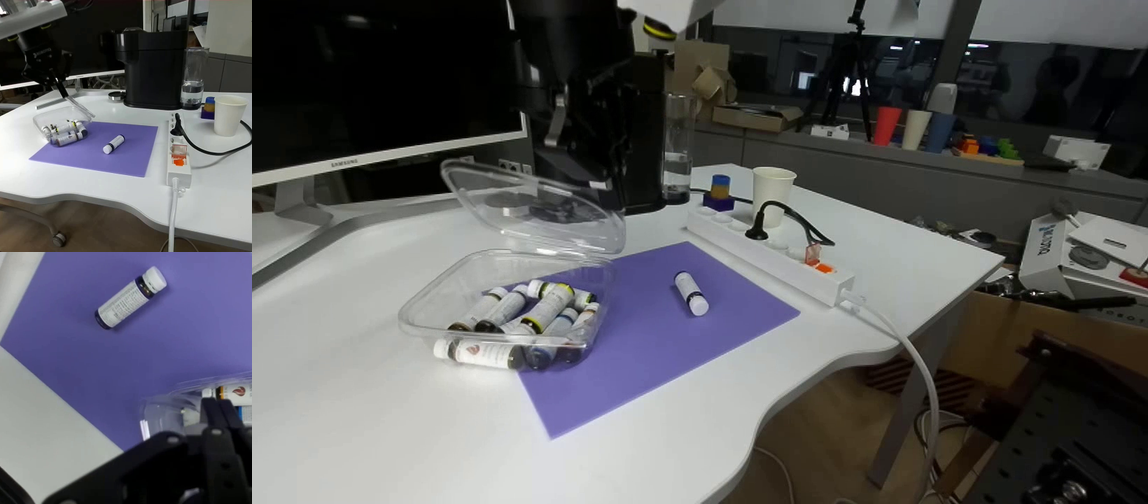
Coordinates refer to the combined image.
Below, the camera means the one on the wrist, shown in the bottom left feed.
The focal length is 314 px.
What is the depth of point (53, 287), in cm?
35.2
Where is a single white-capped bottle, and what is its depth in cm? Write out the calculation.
Location: (126, 303)
Edges: (98, 323), (162, 274)
Size in pixels = √((162 − 98)² + (323 − 274)²) = 81 px
Physical size ≈ 8.1 cm
Distance from the camera = focal length × physical size / size in pixels = 314 × 8.1 / 81 = 31.4 cm
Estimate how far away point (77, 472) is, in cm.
42.6
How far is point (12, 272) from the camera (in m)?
0.360
